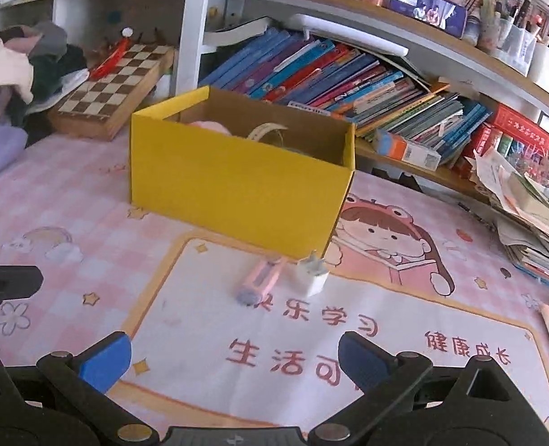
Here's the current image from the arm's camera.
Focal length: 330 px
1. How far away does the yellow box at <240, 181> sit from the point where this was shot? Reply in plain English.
About 33.5 cm from the camera.
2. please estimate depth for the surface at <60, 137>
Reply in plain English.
Roughly 51.8 cm from the viewpoint.
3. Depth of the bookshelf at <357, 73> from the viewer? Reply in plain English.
I'd estimate 63.9 cm.
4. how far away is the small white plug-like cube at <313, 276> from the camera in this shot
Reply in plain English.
31.4 cm from the camera.
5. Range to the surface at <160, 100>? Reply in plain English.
71.2 cm, roughly.
